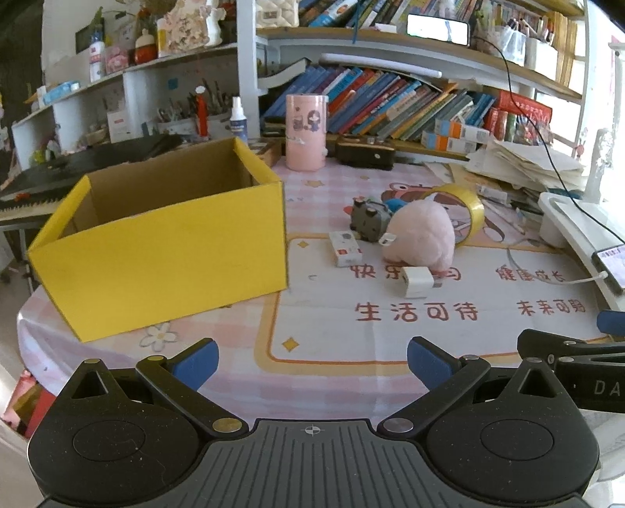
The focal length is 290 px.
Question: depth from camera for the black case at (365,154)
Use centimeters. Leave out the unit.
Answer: 59.0

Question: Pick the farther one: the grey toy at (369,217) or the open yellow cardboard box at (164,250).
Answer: grey toy

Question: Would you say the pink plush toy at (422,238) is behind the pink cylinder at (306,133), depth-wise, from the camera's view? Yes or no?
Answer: no

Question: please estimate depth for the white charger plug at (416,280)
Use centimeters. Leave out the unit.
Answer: 27.8

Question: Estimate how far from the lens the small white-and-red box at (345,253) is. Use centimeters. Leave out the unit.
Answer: 32.6

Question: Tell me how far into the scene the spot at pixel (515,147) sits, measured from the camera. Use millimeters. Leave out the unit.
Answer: 536

